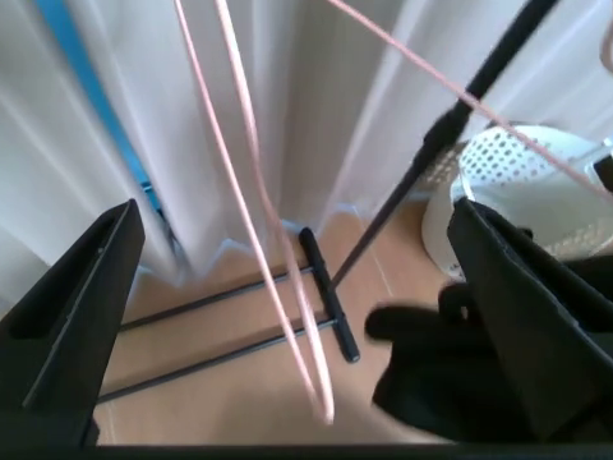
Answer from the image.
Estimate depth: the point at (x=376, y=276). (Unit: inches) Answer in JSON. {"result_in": 50.5}
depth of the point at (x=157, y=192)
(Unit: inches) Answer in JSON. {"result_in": 28.7}
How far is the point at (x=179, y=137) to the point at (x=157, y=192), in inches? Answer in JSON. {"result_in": 4.8}
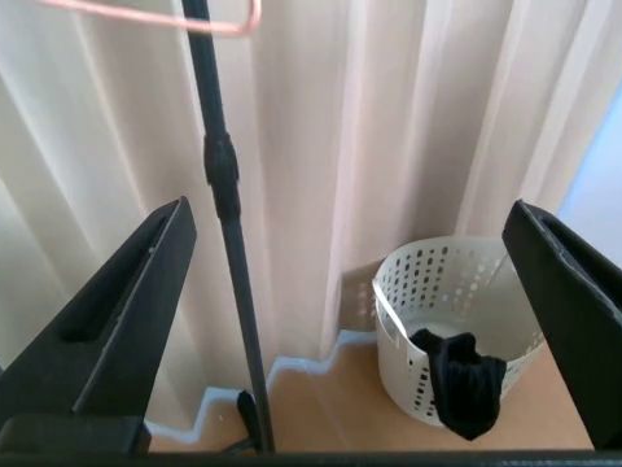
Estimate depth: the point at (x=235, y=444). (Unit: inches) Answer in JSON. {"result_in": 40.4}
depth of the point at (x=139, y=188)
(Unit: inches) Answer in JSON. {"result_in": 26.5}
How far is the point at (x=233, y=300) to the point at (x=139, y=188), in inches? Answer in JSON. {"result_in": 11.0}
